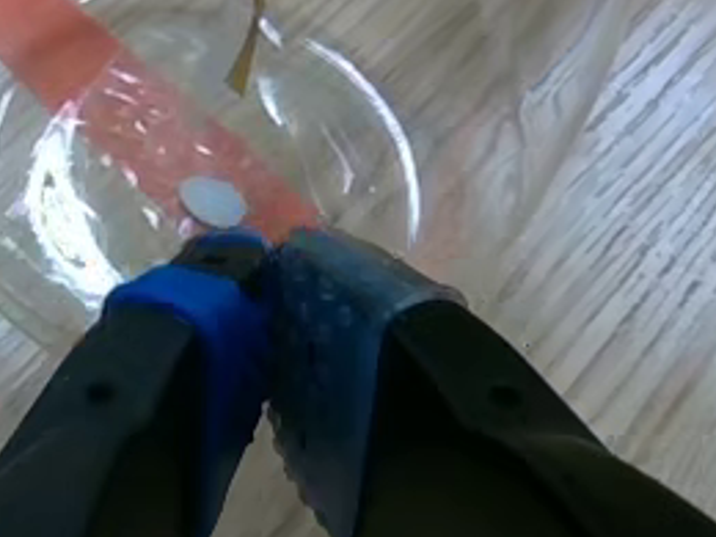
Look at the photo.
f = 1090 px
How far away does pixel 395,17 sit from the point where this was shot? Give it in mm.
It's 212 millimeters away.

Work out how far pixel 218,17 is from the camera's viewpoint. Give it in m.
About 0.195 meters from the camera.

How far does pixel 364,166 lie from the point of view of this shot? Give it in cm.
Roughly 18.8 centimeters from the viewpoint.

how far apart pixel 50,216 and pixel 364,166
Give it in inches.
About 2.2 inches.

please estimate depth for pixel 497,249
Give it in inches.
Looks like 7.7 inches.

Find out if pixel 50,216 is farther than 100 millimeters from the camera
Yes

